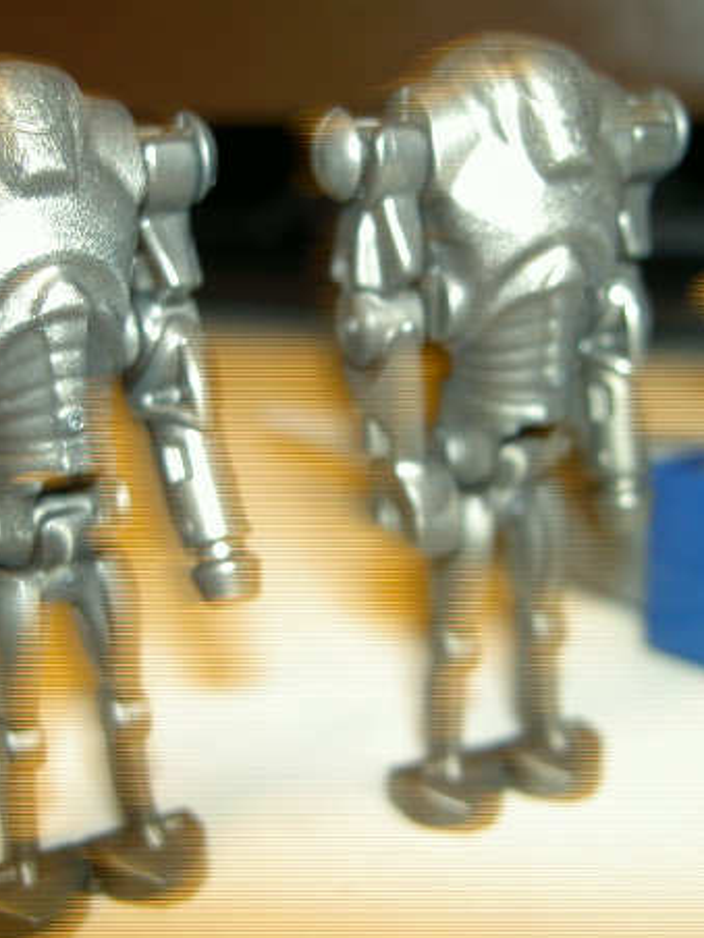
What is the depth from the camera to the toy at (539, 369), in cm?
9.5
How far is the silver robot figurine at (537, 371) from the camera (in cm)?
9.5
